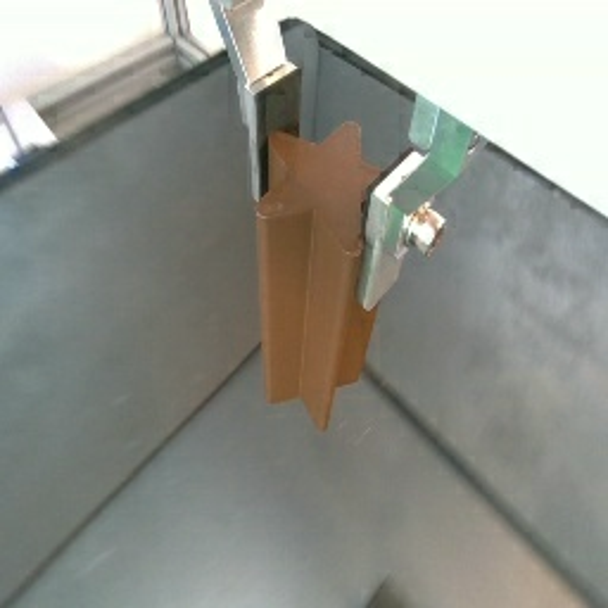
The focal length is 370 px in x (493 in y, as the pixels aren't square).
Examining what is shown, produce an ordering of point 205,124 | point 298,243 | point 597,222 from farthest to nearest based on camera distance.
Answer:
1. point 205,124
2. point 597,222
3. point 298,243

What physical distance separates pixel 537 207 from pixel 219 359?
0.321 metres

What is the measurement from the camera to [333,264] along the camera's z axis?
0.424 feet

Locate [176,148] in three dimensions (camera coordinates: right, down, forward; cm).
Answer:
(-11.5, -11.4, 35.6)

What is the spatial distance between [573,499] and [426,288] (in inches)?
7.17

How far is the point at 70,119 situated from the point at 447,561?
2.450 feet

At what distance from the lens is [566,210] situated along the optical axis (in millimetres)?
317

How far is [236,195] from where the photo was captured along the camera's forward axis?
0.391m

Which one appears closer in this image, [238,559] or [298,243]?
[298,243]

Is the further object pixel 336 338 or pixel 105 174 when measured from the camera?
pixel 105 174

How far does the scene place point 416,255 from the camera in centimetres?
37.9

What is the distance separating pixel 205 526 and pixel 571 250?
0.368m

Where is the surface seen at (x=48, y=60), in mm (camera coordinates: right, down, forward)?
(-465, -347, 691)

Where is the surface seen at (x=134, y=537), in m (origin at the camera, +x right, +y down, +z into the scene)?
(-0.145, 0.155, 0.328)

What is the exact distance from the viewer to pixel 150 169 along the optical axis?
344 mm

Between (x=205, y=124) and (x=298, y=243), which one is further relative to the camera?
(x=205, y=124)

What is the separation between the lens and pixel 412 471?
35.9cm

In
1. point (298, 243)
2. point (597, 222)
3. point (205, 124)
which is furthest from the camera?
point (205, 124)

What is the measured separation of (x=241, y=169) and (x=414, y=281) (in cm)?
20.0

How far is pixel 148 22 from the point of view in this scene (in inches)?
31.54

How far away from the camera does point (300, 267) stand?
14.1 cm

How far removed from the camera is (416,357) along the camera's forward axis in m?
0.375

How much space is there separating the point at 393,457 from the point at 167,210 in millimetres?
283
